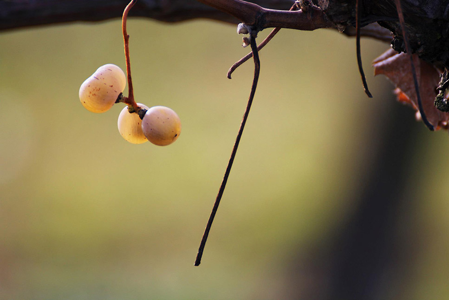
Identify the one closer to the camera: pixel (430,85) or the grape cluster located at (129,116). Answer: The grape cluster located at (129,116)
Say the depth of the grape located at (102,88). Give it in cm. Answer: Around 18.2 cm
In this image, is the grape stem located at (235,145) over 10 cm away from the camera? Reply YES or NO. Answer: YES
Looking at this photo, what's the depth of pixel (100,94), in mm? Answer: Around 183 mm
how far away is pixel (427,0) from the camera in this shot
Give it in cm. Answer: Around 18.0 cm
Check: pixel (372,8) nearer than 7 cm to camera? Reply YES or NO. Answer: NO
